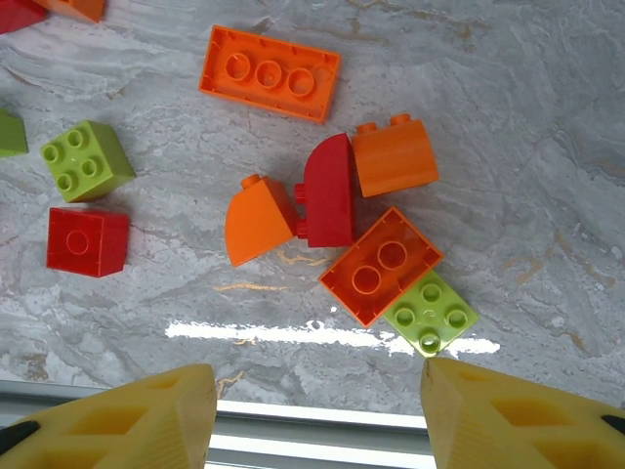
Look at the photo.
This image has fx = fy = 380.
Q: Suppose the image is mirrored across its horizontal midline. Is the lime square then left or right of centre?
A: right
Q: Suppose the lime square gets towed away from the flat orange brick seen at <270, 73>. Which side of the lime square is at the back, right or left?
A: left
